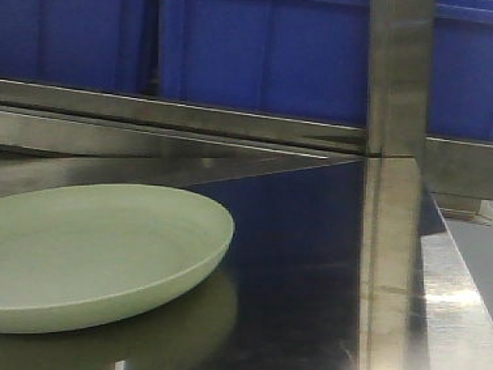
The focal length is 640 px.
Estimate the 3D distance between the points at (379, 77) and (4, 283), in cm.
46.0
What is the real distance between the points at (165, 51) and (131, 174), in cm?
16.4
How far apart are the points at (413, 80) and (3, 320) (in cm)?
51.8
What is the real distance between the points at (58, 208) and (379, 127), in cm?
36.9
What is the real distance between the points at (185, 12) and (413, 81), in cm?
28.8
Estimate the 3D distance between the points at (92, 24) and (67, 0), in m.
0.041
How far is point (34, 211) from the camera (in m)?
0.528
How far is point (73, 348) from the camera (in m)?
0.376
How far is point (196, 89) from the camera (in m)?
0.811
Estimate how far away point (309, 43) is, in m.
0.771
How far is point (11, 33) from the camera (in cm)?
83.8
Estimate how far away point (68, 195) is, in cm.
53.8
